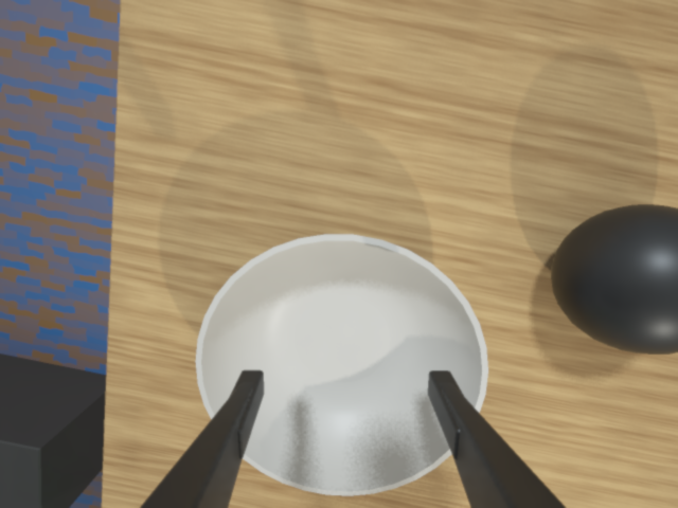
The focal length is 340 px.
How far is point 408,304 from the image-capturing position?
0.673 ft

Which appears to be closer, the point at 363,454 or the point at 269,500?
the point at 363,454

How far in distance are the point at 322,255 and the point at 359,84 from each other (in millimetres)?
96

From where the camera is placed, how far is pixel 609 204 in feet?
0.643

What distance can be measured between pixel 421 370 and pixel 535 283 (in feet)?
0.287

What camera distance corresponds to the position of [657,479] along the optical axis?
0.236 metres

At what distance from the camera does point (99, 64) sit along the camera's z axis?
3.405 feet

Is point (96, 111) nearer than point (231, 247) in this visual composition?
No

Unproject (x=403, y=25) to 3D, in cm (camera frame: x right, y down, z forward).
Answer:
(3.4, -11.9, 18.0)

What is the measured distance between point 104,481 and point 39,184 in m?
1.253

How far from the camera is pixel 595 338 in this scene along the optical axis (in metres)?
0.168

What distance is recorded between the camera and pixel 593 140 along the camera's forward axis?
189 millimetres

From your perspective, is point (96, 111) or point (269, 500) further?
point (96, 111)

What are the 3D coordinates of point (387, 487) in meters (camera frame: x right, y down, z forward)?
(0.027, 0.131, 0.193)

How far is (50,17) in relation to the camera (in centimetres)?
101.5

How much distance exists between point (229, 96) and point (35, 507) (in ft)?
4.638

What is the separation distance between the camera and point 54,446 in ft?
3.300
